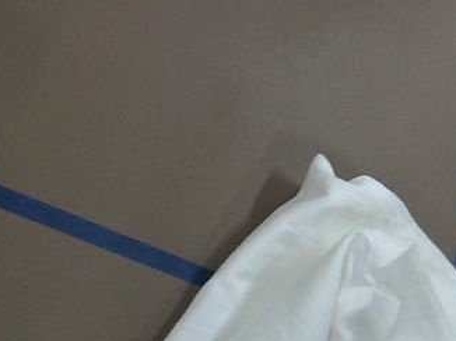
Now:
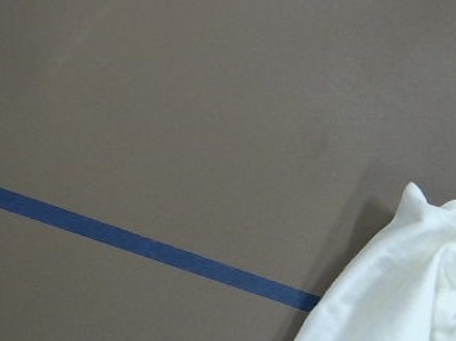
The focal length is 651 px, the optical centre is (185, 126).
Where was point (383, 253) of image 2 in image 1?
[286, 227]
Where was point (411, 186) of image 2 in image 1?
[320, 158]
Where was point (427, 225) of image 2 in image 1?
[334, 201]
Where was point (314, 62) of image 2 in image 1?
[228, 15]
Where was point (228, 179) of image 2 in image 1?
[122, 135]
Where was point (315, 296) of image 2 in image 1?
[208, 270]
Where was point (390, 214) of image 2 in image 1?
[296, 186]
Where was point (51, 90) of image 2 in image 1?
out of view
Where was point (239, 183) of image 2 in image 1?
[134, 141]
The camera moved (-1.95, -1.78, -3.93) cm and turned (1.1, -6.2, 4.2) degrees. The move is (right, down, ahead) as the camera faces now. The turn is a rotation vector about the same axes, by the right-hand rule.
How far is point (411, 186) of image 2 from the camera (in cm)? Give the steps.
Same point in image 1: (320, 158)
Lens distortion: small
Without the rotation = (320, 158) rotated by (-1.1, 6.2, -4.2) degrees = (398, 159)
Disparity in y = 159 - 186 = -27 px
Pixels from centre = 159 - 126 = 33 px
Depth = (focal length * move down - pixels from centre * move ahead) / disparity = (651 * (-1.78) - 33 * (-3.93)) / (-27) = (-1158.78 - (-129.69)) / (-27) = -1029.09 / (-27) = 38.1 cm
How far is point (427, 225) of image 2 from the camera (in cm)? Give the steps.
Same point in image 1: (334, 201)
Lens distortion: small
Without the rotation = (334, 201) rotated by (-1.1, 6.2, -4.2) degrees = (417, 202)
Disparity in y = 202 - 225 = -23 px
Pixels from centre = 202 - 126 = 76 px
Depth = (focal length * move down - pixels from centre * move ahead) / disparity = (651 * (-1.78) - 76 * (-3.93)) / (-23) = (-1158.78 - (-298.68)) / (-23) = -860.1 / (-23) = 37.4 cm
